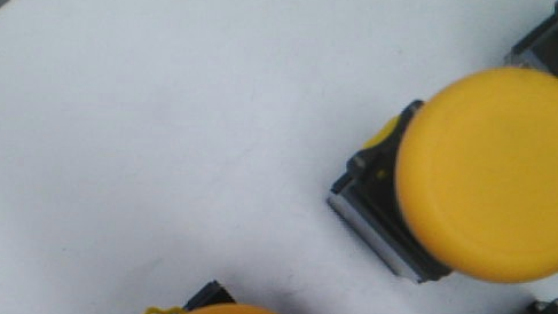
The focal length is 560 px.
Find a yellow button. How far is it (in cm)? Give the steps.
Pixel: (494, 163)
Edges: (494, 69), (494, 280)
Apparent size = 280 - 69 = 211 px
Physical size ≈ 3.7 cm
Distance = focal length × physical size / apparent size = 560 × 3.7 / 211 = 9.8 cm
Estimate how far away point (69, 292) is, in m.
0.175
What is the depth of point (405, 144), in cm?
10.2
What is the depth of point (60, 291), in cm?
17.5
